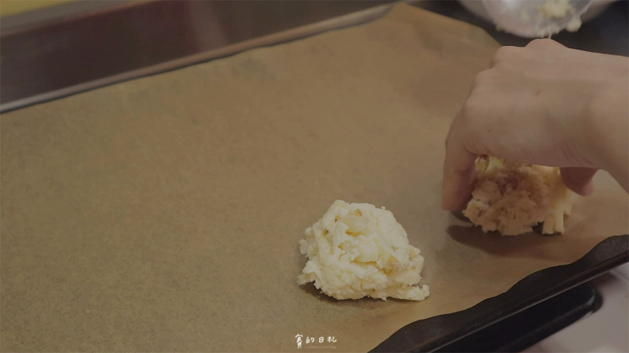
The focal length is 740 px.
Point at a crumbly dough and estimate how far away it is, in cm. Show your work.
Location: (361, 255)
Endpoints: (306, 235), (427, 286)
Apparent span = √((427 − 306)² + (286 − 235)²) = 131 px
Real span ≈ 7.5 cm
Depth = focal length × real span ÷ apparent span = 740 × 7.5 ÷ 131 = 42.4 cm
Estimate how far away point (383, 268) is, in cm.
42.2
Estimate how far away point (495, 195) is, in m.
0.45
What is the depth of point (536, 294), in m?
0.41
